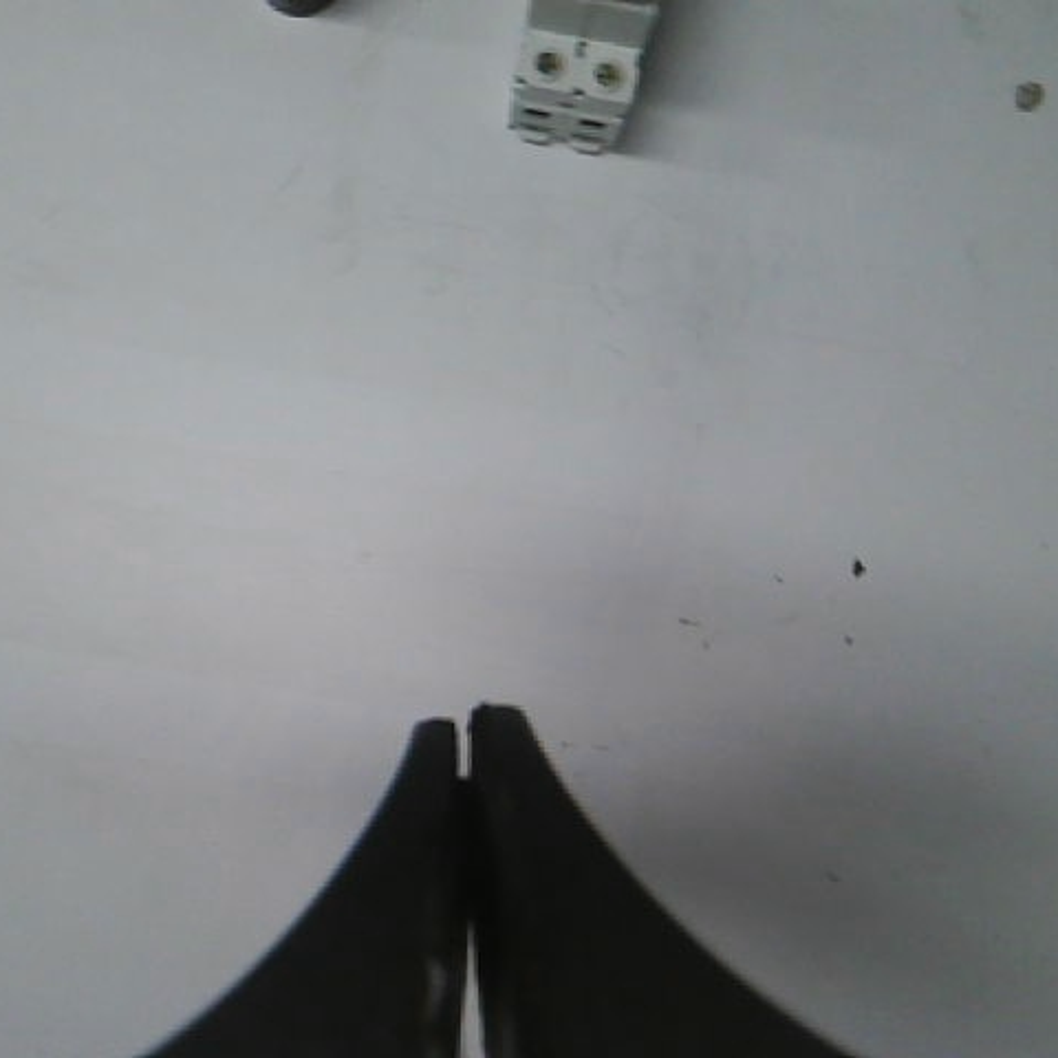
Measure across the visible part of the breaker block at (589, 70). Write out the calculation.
Physical size ≈ 3.6 cm
Endpoints: (519, 55), (639, 81)
Size in pixels = √((639 − 519)² + (81 − 55)²) = 123 px
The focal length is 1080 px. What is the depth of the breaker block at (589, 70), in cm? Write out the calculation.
Depth = focal length × physical size ÷ size in pixels = 1080 × 3.6 ÷ 123 = 31.6 cm
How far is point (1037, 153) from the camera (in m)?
0.362
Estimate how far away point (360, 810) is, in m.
0.352
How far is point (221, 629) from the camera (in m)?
0.354
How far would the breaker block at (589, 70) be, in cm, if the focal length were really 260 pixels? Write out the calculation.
Depth = focal length × physical size ÷ size in pixels = 260 × 3.6 ÷ 123 = 7.6 cm
